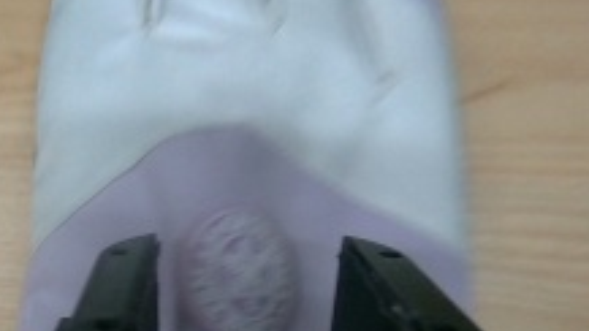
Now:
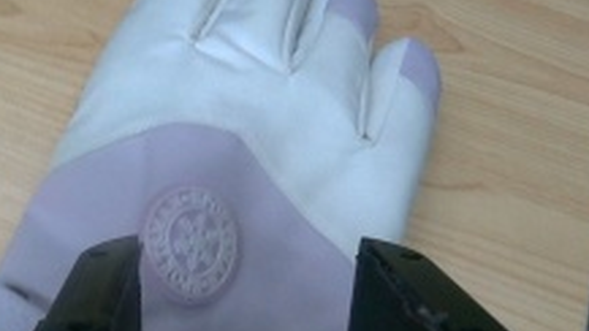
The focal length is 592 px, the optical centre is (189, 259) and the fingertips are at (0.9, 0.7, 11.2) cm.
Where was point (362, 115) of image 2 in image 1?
[370, 50]
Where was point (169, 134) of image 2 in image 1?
[169, 153]
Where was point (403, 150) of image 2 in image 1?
[429, 76]
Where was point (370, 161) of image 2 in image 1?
[401, 101]
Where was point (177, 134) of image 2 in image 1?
[178, 150]
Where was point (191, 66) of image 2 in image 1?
[158, 59]
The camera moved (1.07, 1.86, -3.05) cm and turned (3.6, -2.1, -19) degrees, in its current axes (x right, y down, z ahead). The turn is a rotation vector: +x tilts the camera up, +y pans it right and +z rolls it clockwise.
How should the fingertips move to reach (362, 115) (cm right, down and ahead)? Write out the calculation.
In image 1: (370, 50)
Lens distortion: small
Corrected for the turn = (370, 50) rotated by (-3.6, 2.1, 19) degrees = (443, 161)
Disparity in x = 443 − 362 = 81 px
Pixels from centre = 443 − 189 = 254 px
Depth = (focal length × move right − pixels from centre × move ahead) ÷ disparity = (592 × 1.07 − 254 × (-3.05)) ÷ 81 = (633.44 − (-774.7)) ÷ 81 = 1408.14 ÷ 81 = 17.4 cm
Right of the camera = (x − centre x) × depth ÷ focal length = (362 − 189) × 17.4 ÷ 592 = 5.1 cm
Down from the camera = (y − centre y) × depth ÷ focal length = (115 − 259) × 17.4 ÷ 592 = -4.2 cm
Offset = (right, down, depth) − fingertips = (5.1, -4.2, 17.4) − (0.9, 0.7, 11.2) = (4.2, -4.9, 6.2) cm
Between the fingers? no
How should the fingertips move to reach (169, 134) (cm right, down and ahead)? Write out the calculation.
In image 1: (169, 153)
Lens distortion: small
Corrected for the turn = (169, 153) rotated by (-3.6, 2.1, 19) degrees = (220, 193)
Disparity in y = 193 − 134 = 59 px
Pixels from centre = 193 − 259 = -66 px
Depth = (focal length × move down − pixels from centre × move ahead) ÷ disparity = (592 × 1.86 − (-66) × (-3.05)) ÷ 59 = (1101.12 − 201.3) ÷ 59 = 899.82 ÷ 59 = 15.3 cm
Right of the camera = (x − centre x) × depth ÷ focal length = (169 − 189) × 15.3 ÷ 592 = -0.5 cm
Down from the camera = (y − centre y) × depth ÷ focal length = (134 − 259) × 15.3 ÷ 592 = -3.2 cm
Offset = (right, down, depth) − fingertips = (-0.5, -3.2, 15.3) − (0.9, 0.7, 11.2) = (-1.4, -3.9, 4.1) cm
Between the fingers? no
